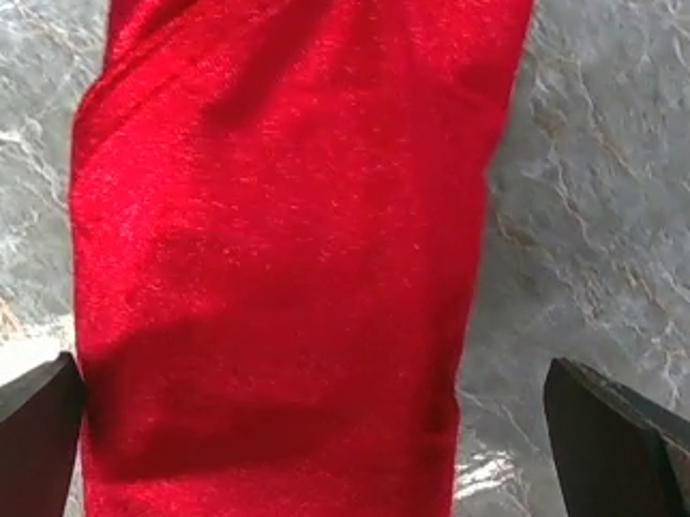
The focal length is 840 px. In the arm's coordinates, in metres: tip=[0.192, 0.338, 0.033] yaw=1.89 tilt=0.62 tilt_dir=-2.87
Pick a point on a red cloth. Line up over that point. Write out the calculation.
Red cloth: at (290, 121)
Spot straight below the gripper: (309, 367)
Error right in the image ~ -0.003 m
Error up in the image ~ 0.045 m
Image right, in the arm's axes = (cos(yaw), sin(yaw)) = (cos(1.89), sin(1.89)) = (-0.314, 0.949)
Image up, in the arm's axes = (-sin(yaw), cos(yaw)) = (-0.949, -0.314)
Move = error right * image right + error up * image up = -0.003 * (-0.314, 0.949) + 0.045 * (-0.949, -0.314) = (-0.042, -0.017) m
New position = tip + move = (0.192, 0.338) + (-0.042, -0.017) = (0.150, 0.321) m
Length of the move = sqrt((-0.042)**2 + (-0.017)**2) = 0.045 m
Lined up already (within 0.02 m)? 0.045 >= 0.02, so no
